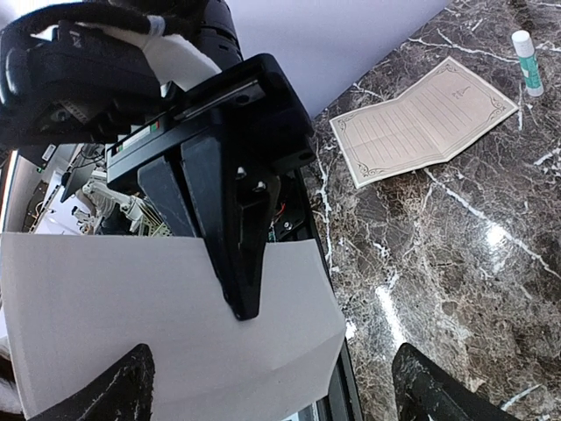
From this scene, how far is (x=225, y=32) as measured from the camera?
15.7cm

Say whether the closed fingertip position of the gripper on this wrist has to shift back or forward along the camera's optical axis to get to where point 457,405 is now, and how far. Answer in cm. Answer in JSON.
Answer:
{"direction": "back", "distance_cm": 4.0}

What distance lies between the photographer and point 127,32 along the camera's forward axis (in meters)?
0.071

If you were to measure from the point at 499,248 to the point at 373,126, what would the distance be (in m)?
0.272

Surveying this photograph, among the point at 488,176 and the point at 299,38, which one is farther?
the point at 299,38

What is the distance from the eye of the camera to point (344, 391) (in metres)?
0.296

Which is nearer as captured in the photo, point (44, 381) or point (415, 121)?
point (44, 381)

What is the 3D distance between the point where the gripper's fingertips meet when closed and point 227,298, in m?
0.037

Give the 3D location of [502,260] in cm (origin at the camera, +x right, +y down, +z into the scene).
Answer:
(22.9, 4.9, 23.6)

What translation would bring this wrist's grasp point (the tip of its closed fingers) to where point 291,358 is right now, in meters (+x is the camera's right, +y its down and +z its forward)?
(0.009, 0.023, 0.047)

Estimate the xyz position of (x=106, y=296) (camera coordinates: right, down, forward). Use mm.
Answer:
(-52, 27, 82)

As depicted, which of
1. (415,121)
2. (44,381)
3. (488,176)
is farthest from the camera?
(415,121)

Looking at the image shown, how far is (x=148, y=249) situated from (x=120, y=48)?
66 millimetres

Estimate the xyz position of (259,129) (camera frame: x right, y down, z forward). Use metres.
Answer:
(-0.006, -0.037, 0.132)

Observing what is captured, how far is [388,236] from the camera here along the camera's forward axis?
0.361 metres

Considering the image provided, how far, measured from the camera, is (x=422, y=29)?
1.628 feet

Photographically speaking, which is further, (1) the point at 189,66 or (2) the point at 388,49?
(2) the point at 388,49

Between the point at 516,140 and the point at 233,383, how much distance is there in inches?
14.91

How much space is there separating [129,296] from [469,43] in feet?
1.897

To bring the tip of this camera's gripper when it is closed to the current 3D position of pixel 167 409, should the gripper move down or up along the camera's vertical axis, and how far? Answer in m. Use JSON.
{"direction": "down", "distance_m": 0.021}

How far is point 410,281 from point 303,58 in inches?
19.41

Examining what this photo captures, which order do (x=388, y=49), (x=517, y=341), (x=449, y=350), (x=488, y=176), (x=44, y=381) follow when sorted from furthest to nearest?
(x=388, y=49), (x=488, y=176), (x=449, y=350), (x=517, y=341), (x=44, y=381)

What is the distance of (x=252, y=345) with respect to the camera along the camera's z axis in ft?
0.406

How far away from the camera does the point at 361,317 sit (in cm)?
33.3

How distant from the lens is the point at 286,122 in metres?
0.132

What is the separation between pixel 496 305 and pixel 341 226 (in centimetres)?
24.7

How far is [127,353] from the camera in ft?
0.278
